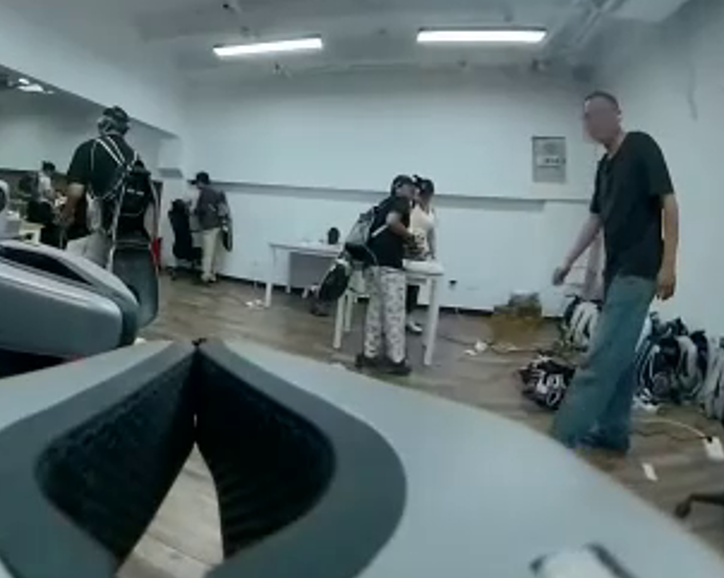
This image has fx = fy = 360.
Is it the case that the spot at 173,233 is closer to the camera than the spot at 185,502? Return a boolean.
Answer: false
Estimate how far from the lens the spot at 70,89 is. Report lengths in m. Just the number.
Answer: 2.3
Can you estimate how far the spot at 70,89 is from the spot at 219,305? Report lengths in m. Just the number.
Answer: 2.8
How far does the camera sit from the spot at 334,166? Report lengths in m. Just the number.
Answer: 4.6
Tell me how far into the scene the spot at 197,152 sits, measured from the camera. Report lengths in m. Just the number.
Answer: 4.6
